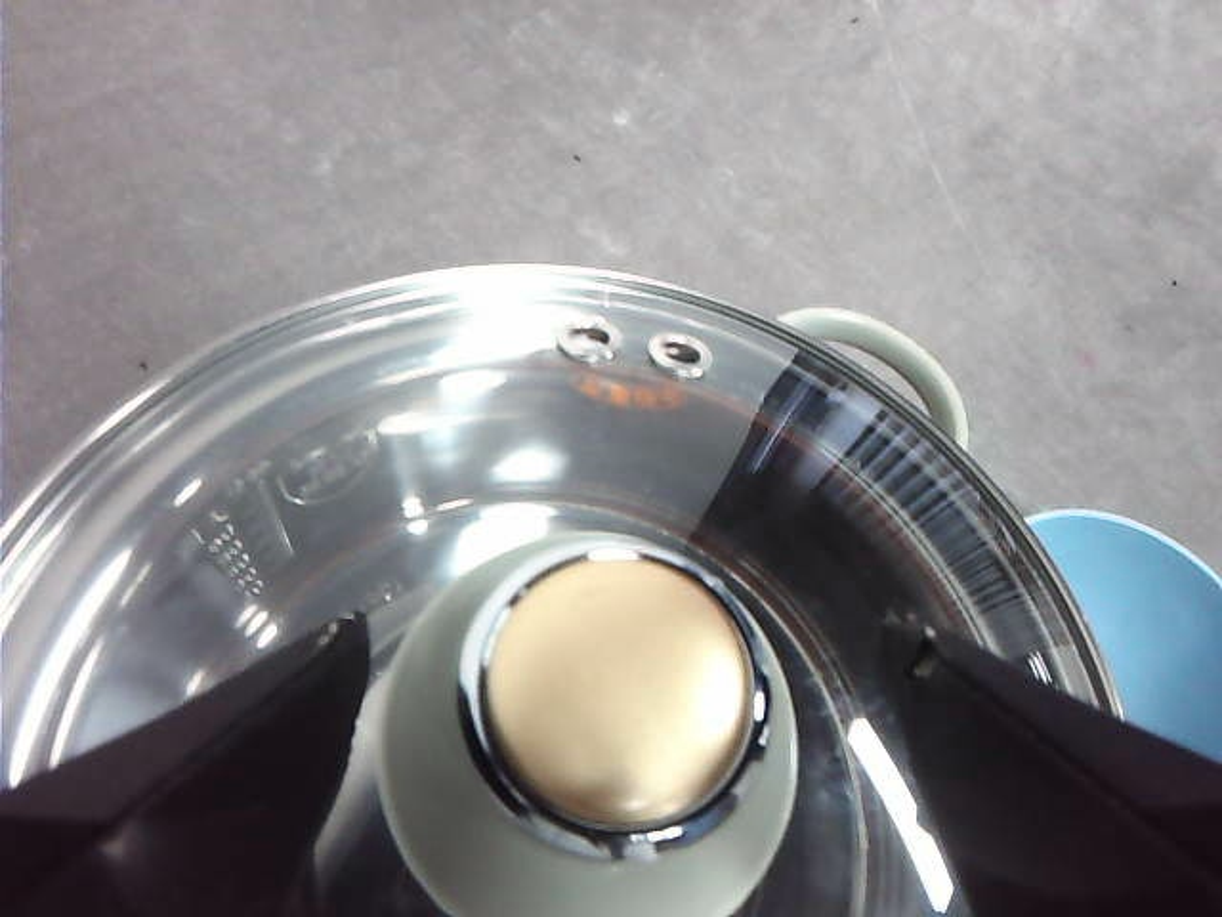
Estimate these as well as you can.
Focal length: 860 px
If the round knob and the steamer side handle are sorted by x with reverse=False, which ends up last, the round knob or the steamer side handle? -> the steamer side handle
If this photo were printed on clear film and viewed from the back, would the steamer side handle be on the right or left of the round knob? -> left
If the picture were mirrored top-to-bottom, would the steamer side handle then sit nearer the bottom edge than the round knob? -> yes
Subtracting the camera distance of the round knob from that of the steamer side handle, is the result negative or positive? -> positive
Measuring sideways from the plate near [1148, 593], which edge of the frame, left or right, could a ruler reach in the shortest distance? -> right
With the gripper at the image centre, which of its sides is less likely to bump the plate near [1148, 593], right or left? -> left
